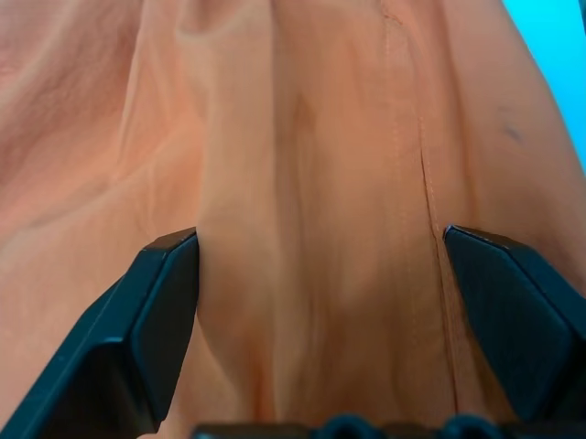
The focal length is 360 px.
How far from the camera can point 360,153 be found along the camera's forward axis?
4.09 inches

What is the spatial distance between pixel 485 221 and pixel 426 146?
2.6 centimetres

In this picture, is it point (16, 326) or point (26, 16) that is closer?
point (16, 326)

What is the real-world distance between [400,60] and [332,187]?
45 mm

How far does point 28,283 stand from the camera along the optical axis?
0.109m

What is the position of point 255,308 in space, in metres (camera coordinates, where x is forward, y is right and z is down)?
(0.088, -0.009, 0.022)

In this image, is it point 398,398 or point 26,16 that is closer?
point 398,398

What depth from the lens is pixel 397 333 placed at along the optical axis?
9.3 cm

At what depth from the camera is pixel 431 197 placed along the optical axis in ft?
0.327

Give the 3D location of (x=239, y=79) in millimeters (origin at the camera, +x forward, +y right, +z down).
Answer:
(101, -15, -40)

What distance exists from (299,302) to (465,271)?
0.138 ft

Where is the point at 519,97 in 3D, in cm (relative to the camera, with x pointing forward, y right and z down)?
(9.9, 6.3, -3.4)

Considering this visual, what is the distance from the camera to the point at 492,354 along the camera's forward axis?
0.080 meters

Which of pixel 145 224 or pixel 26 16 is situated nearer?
pixel 145 224

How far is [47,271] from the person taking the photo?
0.356 ft

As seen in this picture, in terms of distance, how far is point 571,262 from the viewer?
8.9cm

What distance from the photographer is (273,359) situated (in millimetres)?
86

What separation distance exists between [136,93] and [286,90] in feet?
0.186

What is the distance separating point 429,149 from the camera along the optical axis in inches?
4.02
